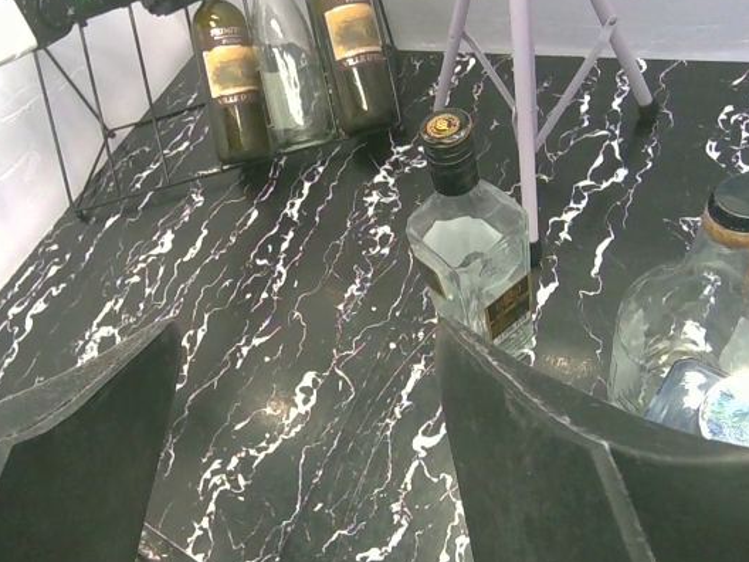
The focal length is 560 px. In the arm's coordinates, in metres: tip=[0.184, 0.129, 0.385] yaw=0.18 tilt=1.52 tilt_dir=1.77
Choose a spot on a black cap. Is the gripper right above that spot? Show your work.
Black cap: at (738, 202)
Where the gripper would land: (475, 560)
Offset right in the image ≈ 0.166 m
Offset up in the image ≈ 0.099 m
Image right, in the arm's axes = (cos(yaw), sin(yaw)) = (cos(0.18), sin(0.18)) = (0.984, 0.179)
Image up, in the arm's axes = (-sin(yaw), cos(yaw)) = (-0.179, 0.984)
Move = offset right × image right + offset up × image up = 0.166 × (0.984, 0.179) + 0.099 × (-0.179, 0.984) = (0.146, 0.127) m
Target = tip + move = (0.184, 0.129) + (0.146, 0.127) = (0.330, 0.256) m
Length of the move = √(0.146² + 0.127²) = 0.194 m
Lined up (within 0.02 m)? 0.194 ≥ 0.02, so no
